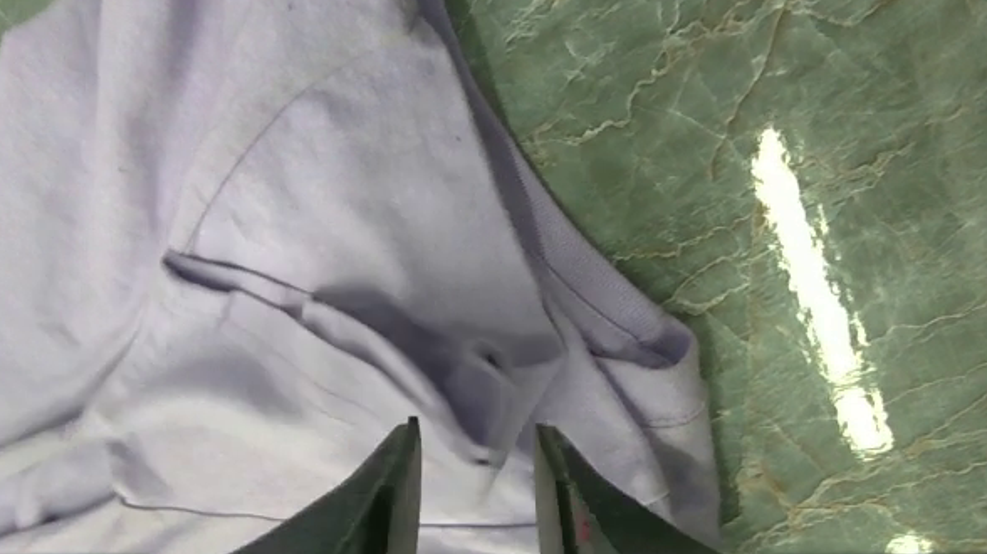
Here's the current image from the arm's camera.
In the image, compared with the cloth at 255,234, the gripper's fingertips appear lower.
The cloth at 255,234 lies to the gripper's left.
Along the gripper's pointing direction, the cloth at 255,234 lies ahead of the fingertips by 95 millimeters.
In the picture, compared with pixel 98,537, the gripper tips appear higher.
